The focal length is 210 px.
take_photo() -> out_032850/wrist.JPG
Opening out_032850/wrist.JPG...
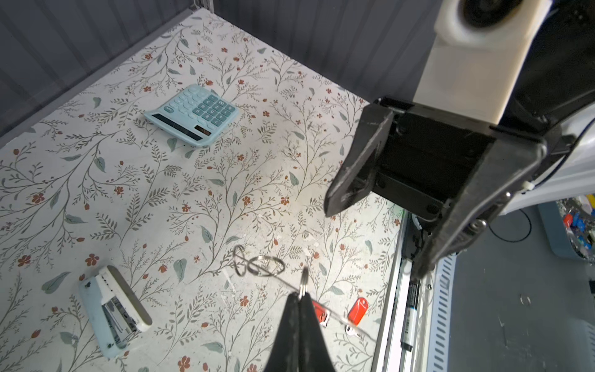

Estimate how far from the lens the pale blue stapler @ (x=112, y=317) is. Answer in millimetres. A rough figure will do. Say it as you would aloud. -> two hundred eighty millimetres
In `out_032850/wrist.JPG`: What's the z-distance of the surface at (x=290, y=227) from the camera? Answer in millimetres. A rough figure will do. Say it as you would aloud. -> four hundred six millimetres
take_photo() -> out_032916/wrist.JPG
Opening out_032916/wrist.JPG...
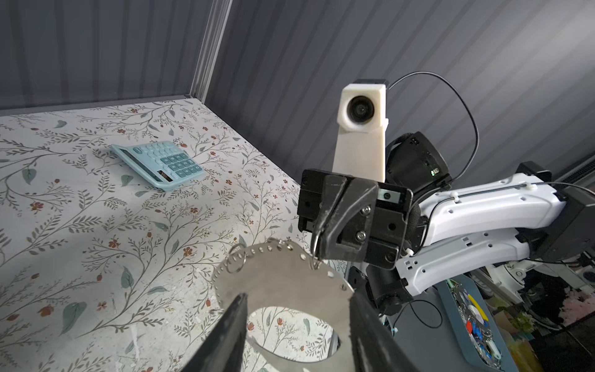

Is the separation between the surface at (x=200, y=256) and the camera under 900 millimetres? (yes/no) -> yes
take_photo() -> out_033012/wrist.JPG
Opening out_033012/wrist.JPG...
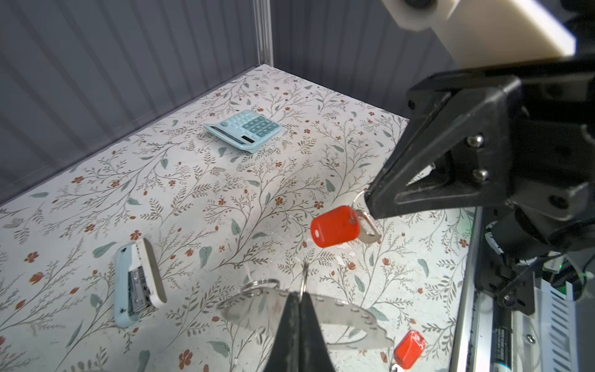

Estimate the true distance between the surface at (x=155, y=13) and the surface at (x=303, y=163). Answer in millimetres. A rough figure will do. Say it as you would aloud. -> four hundred fifty-five millimetres
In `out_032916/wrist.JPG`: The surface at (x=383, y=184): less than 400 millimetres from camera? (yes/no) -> yes
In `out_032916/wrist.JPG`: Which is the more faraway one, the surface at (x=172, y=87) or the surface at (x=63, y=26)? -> the surface at (x=172, y=87)
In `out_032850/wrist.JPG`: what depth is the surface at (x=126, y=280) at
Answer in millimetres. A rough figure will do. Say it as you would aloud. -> three hundred seventeen millimetres
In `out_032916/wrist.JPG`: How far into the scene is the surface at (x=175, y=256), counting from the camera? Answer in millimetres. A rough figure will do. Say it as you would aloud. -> three hundred sixty-four millimetres
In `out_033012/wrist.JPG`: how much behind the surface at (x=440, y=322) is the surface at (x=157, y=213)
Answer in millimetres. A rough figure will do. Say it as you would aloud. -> eighty-five millimetres
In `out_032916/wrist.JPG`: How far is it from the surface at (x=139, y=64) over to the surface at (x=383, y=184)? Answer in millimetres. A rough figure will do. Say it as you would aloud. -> six hundred eighty-three millimetres
